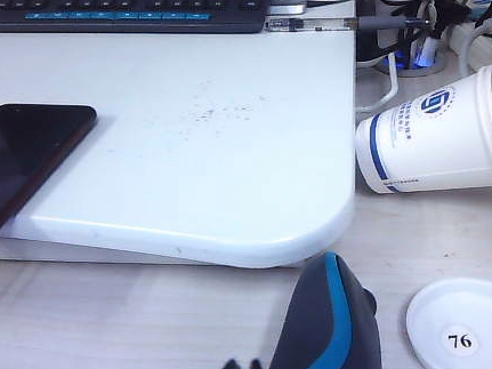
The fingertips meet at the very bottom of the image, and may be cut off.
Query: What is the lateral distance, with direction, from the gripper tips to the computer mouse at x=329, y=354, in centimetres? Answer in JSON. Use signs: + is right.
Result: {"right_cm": 2.1}
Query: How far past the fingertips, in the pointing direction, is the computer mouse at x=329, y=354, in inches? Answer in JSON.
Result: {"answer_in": 2.9}
